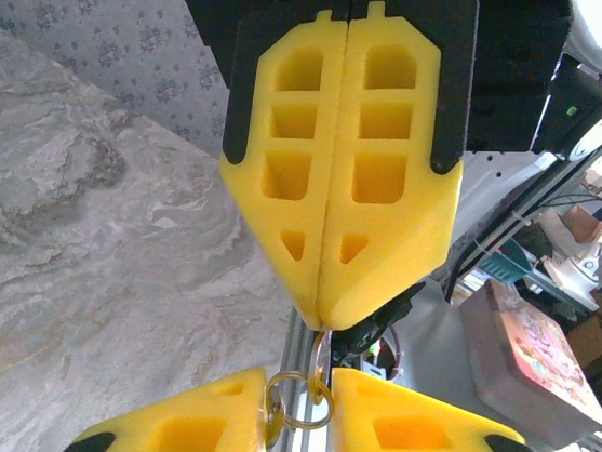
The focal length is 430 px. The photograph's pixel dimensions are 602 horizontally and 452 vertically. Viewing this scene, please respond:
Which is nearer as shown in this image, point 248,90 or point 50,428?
point 248,90

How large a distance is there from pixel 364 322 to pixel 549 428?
37.8 centimetres

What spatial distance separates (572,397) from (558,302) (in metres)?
0.90

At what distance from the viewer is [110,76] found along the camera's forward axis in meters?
0.76

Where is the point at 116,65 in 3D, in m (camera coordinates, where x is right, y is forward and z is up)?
(-0.331, 0.753, 0.288)

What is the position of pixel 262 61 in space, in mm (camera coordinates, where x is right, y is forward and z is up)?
(-9, 95, 37)

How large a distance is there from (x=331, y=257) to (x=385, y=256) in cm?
1.0

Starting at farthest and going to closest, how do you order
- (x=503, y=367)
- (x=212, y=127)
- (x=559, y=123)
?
(x=212, y=127) → (x=503, y=367) → (x=559, y=123)

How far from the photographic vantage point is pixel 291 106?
3.58 inches

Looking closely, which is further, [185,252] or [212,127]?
[212,127]

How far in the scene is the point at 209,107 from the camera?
0.77 meters

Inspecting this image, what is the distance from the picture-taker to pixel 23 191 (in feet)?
1.52

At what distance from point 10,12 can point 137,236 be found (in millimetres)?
536

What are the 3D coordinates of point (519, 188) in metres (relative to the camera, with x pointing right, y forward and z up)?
(0.387, 0.757, 0.066)

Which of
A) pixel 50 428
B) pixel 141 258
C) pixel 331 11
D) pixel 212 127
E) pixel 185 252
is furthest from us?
pixel 212 127

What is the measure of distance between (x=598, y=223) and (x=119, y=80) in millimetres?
1288

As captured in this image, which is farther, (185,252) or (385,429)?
(185,252)

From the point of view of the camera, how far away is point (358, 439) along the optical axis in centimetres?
6.3

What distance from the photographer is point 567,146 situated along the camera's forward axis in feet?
1.22

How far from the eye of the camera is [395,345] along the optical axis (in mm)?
642

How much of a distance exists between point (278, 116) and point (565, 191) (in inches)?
30.97

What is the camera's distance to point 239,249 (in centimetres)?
60.5

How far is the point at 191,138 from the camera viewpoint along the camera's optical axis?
80.8 centimetres
